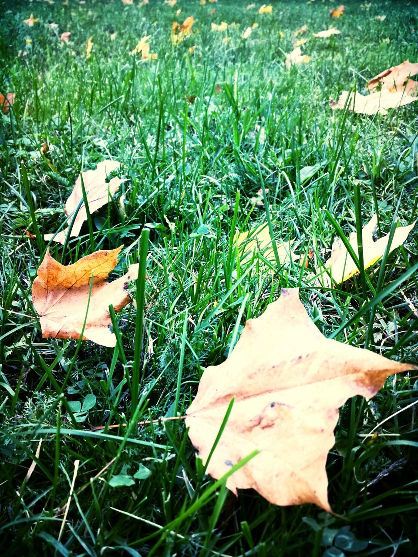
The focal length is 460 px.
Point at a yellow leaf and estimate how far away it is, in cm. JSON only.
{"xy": [92, 195], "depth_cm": 45.7}
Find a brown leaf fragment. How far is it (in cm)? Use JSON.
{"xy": [74, 296], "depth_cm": 35.2}
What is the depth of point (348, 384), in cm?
25.1
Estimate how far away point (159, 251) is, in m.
0.422
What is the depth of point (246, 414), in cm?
26.4
